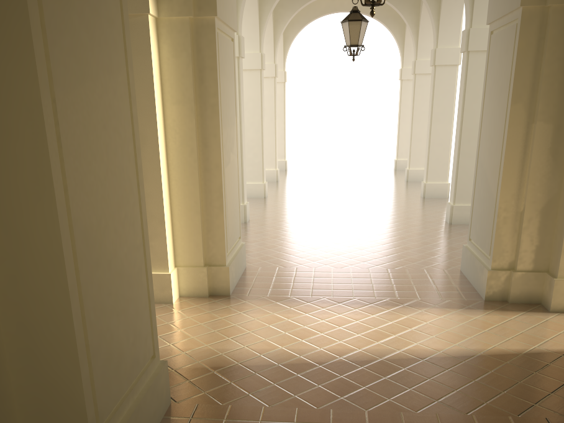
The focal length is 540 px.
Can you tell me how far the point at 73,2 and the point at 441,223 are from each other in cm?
1053

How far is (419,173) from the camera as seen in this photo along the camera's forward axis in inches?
780

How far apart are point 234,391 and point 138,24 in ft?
14.6

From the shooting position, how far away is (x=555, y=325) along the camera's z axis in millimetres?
6414

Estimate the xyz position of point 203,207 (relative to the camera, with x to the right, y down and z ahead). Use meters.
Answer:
(-1.07, -0.04, 7.50)

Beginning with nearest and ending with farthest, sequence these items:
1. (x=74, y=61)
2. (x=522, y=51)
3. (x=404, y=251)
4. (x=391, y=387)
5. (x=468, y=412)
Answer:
(x=74, y=61) < (x=468, y=412) < (x=391, y=387) < (x=522, y=51) < (x=404, y=251)

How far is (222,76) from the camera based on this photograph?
7.47 metres

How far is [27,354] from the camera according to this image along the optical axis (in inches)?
122

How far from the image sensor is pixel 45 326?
3064 millimetres

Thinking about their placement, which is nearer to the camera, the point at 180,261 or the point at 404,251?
the point at 180,261

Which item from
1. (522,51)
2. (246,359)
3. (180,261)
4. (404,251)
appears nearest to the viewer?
(246,359)

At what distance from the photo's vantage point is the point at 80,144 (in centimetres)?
324

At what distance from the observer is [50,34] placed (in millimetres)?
2960

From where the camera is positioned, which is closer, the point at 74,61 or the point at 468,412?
the point at 74,61

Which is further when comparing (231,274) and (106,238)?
(231,274)

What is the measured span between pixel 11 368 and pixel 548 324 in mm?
5879

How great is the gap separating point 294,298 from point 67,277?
4.77 m

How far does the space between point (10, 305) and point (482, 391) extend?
4.02 m

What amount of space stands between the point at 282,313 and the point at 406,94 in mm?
18026

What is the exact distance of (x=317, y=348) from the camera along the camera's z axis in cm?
584

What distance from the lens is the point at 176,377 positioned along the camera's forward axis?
17.0 ft

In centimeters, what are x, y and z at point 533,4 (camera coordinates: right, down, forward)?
(287, -233, 670)

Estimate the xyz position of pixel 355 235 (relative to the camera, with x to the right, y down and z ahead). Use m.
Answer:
(1.53, 0.50, 11.41)
